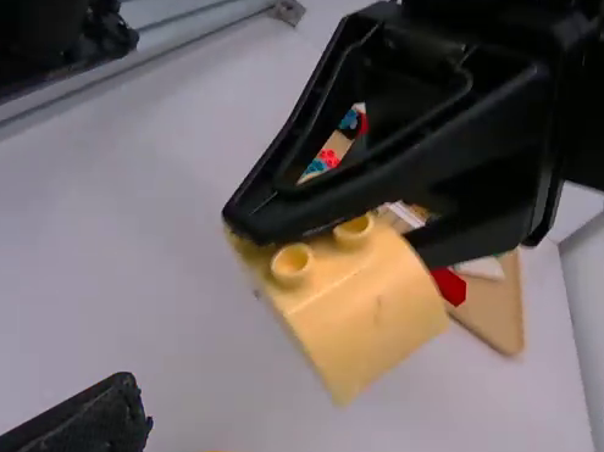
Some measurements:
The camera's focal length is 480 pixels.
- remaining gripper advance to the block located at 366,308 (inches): 0.5
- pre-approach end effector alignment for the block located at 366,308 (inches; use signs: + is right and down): (-0.1, -0.5)
